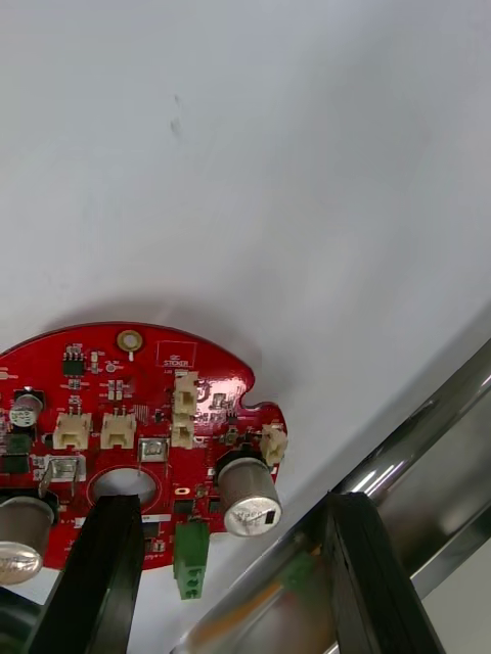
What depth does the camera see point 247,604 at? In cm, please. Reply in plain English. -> From the viewpoint of this photo, point 247,604 is 14.5 centimetres away.
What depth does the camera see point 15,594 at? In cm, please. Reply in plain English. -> Measured from the camera, point 15,594 is 13.0 centimetres away.
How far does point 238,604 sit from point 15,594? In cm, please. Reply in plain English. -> The actual distance between point 15,594 and point 238,604 is close to 7.6 centimetres.
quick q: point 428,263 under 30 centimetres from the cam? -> yes
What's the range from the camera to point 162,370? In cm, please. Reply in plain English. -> Measured from the camera, point 162,370 is 10.3 centimetres away.
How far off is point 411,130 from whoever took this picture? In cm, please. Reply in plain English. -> The depth of point 411,130 is 11.1 centimetres.
